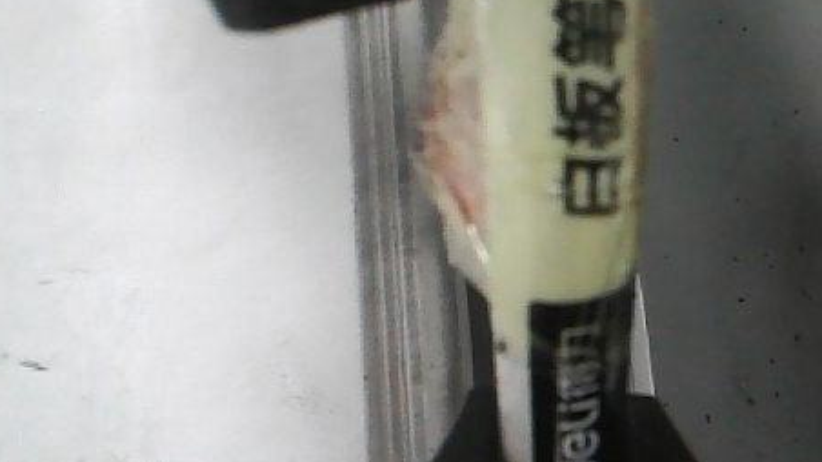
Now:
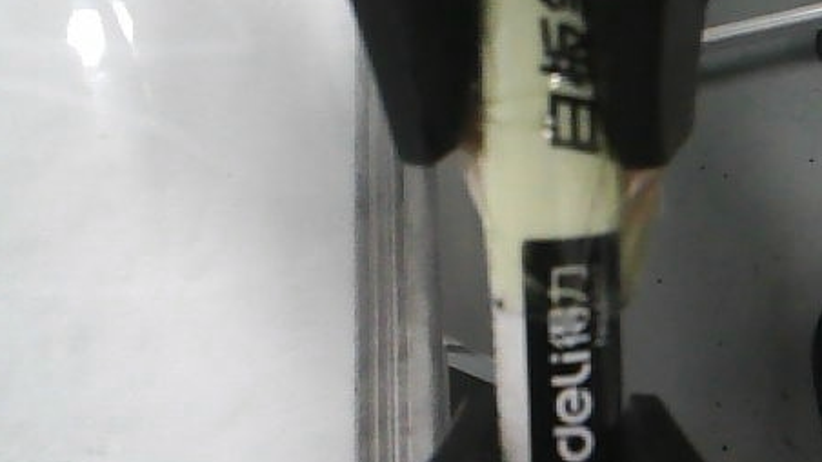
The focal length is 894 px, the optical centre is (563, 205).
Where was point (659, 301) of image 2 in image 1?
[675, 158]
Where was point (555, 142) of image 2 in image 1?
moved
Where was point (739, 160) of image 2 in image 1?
[758, 11]
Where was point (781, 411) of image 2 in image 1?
[797, 264]
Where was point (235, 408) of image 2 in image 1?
[226, 227]
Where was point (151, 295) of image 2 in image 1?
[125, 108]
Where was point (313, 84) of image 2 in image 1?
out of view
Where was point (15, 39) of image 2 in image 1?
out of view
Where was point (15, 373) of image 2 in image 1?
out of view
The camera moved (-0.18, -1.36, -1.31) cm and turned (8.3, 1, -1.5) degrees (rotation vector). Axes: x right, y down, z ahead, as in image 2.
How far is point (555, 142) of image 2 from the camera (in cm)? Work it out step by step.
In image 1: it moved, so can't triangulate
Depth by eye ≈ 9.7 cm
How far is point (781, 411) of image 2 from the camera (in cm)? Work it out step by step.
In image 1: (797, 264)
Lens distortion: small
Corrected for the turn = (797, 264) rotated by (-8.3, -1, 1.5) degrees = (782, 402)
Disparity in y = 402 − 411 = -9 px, too small to triangulate
Depth by eye ≈ 97.5 cm
